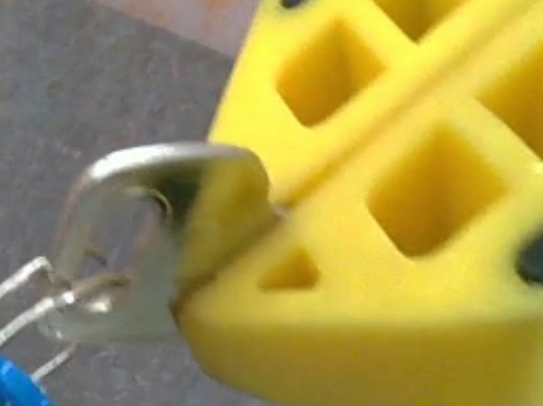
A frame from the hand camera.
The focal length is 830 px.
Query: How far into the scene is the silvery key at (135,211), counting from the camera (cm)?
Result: ~7.4 centimeters
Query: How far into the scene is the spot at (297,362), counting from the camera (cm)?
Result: ~8.3 centimeters
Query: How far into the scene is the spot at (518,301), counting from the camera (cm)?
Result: ~6.8 centimeters
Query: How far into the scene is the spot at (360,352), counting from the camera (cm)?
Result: ~7.8 centimeters
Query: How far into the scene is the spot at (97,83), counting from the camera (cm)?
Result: ~69.1 centimeters
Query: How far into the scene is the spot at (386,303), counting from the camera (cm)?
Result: ~7.3 centimeters
